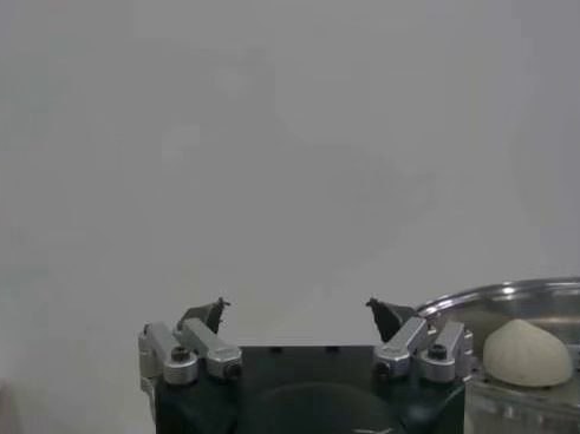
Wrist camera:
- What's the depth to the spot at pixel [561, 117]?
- 619 mm.
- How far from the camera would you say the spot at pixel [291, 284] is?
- 624 mm.
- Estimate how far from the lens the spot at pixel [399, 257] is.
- 625 mm.
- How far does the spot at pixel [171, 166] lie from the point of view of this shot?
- 604 mm.
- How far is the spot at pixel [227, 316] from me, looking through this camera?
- 625 mm.
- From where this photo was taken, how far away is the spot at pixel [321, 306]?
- 628 mm.
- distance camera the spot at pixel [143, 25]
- 587 mm.
